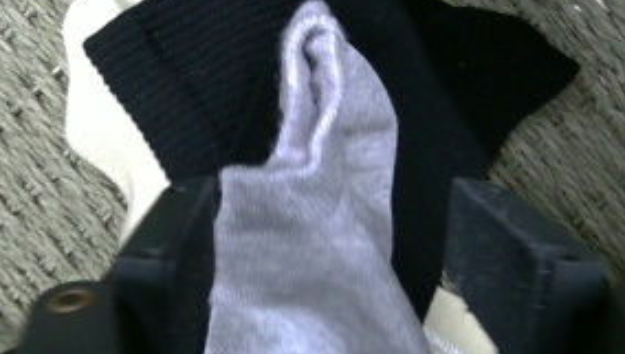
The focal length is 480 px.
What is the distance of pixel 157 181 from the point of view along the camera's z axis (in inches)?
5.41

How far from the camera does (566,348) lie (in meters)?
0.074

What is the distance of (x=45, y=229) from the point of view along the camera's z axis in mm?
170

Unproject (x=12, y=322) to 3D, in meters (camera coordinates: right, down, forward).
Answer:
(-0.112, 0.054, 0.171)

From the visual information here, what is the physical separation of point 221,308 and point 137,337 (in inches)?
1.95

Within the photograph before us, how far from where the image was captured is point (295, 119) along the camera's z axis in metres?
0.095

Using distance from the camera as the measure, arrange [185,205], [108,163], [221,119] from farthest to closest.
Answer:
1. [108,163]
2. [221,119]
3. [185,205]

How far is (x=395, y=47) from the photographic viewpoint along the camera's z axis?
0.139 m

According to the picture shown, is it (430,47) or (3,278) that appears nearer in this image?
(430,47)

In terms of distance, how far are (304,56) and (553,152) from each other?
107mm

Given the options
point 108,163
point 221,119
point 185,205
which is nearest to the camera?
point 185,205

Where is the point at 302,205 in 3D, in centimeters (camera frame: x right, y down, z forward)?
(-0.2, 0.6, 10.3)

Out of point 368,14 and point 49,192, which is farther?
point 49,192

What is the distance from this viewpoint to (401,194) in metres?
0.144

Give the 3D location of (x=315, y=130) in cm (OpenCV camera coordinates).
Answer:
(0.0, -0.9, 9.5)

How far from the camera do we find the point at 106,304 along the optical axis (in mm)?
64

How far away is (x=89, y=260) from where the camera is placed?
0.557 feet

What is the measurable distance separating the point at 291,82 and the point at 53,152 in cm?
11.5

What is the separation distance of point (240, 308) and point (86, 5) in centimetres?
10.3

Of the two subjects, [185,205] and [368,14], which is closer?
[185,205]

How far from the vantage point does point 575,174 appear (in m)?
0.163

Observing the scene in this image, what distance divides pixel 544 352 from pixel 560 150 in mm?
106
